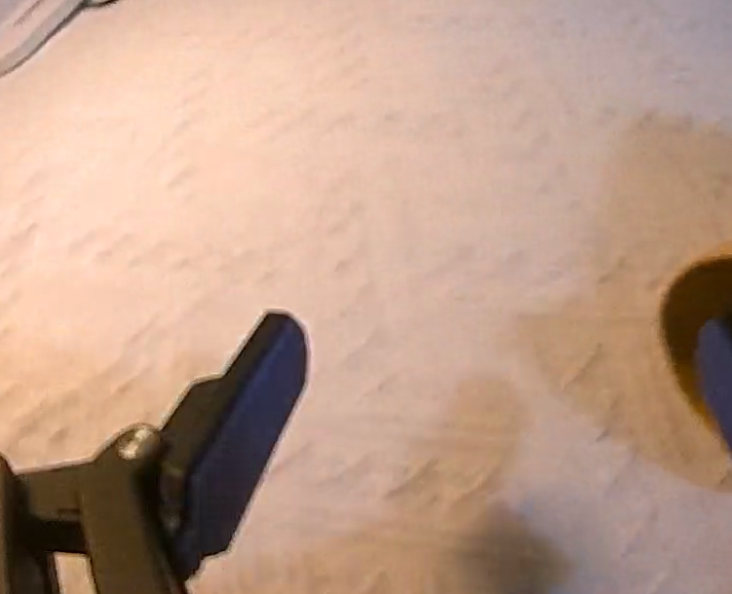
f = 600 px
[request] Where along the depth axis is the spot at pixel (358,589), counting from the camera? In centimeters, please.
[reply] Roughly 14.3 cm.
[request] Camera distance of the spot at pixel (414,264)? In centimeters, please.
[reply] 19.4 cm, roughly.
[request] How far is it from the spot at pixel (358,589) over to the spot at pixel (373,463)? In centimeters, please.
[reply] I get 3.6 cm.
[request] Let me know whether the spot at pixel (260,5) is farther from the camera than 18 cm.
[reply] yes
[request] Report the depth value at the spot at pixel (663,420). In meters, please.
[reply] The spot at pixel (663,420) sits about 0.152 m away.
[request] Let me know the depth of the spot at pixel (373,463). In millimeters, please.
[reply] Around 161 mm.
